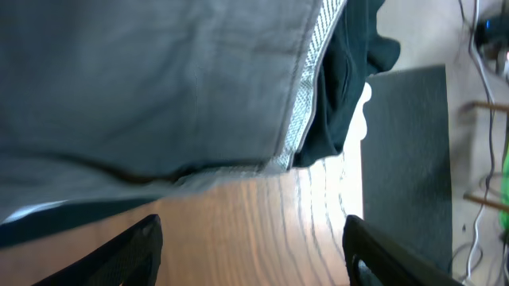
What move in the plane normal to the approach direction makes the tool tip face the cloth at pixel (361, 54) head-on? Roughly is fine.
Right: 7 centimeters and up: 5 centimeters
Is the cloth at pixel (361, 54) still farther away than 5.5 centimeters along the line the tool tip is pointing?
Yes
